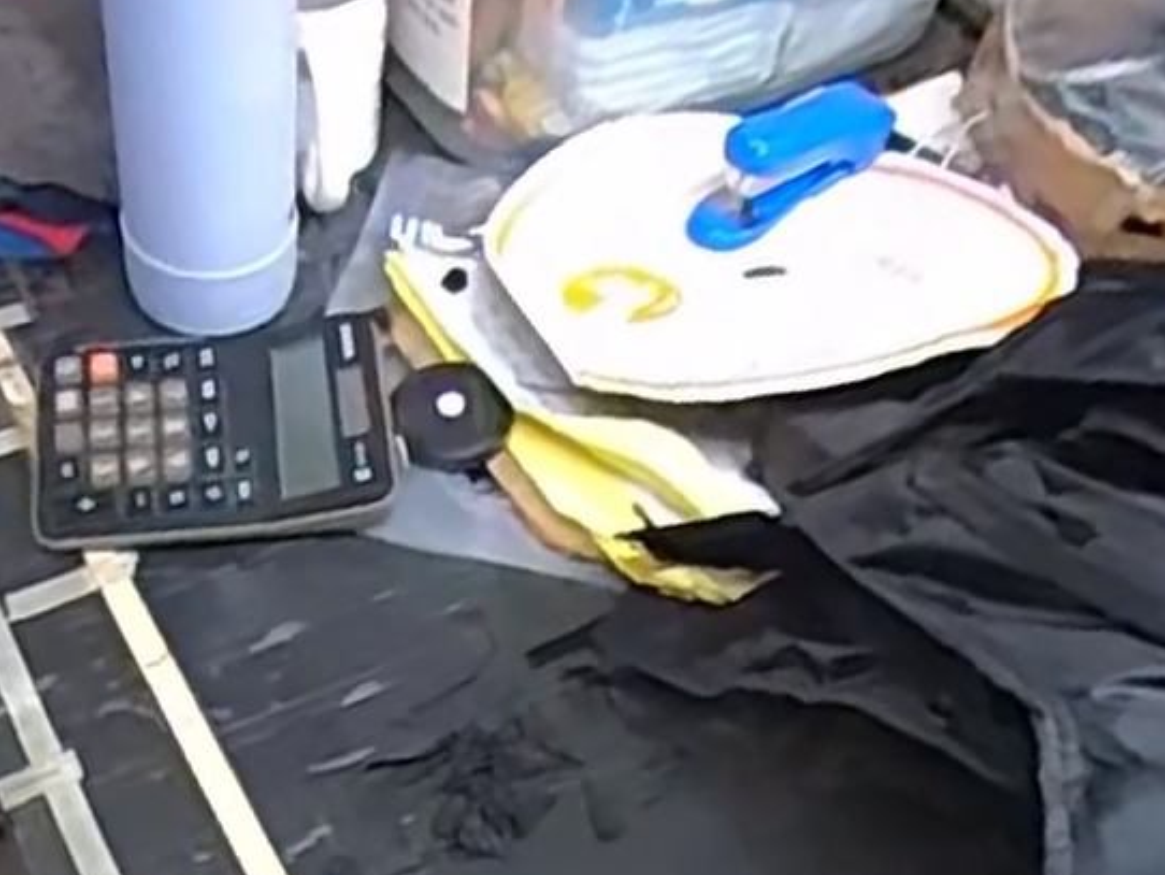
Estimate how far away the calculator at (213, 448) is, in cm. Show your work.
Opposite edges: (34, 455), (393, 416)
Actual size ≈ 14.8 cm
Size in the image = sqrt((393 - 34)^2 + (455 - 416)^2) = 361 px
Focal length ≈ 1620 px
Distance from the camera = focal length * actual size / size in the image = 1620 * 14.8 / 361 = 66.4 cm
